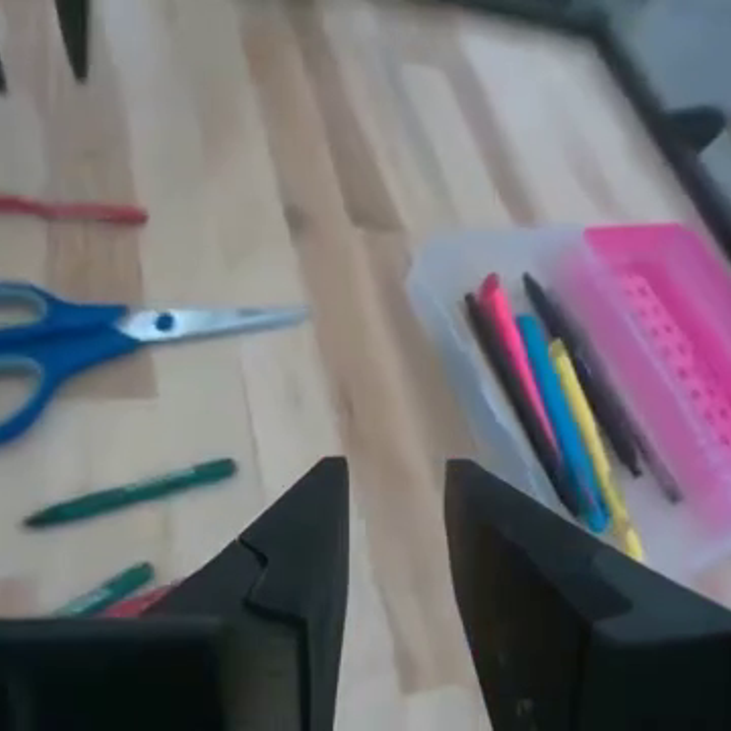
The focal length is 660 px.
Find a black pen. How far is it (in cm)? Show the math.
Position in the image: (610, 415)
Opposite edges: (535, 280), (640, 470)
Apparent size = √((640 - 535)² + (470 - 280)²) = 217 px
True size ≈ 13.2 cm
Depth = focal length × true size / apparent size = 660 × 13.2 / 217 = 40.1 cm
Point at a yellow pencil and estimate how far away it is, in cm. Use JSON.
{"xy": [624, 528], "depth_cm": 34.8}
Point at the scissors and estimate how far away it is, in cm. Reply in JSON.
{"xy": [78, 336], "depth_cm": 29.8}
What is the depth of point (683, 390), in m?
0.383
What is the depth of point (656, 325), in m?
0.463
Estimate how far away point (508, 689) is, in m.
0.078
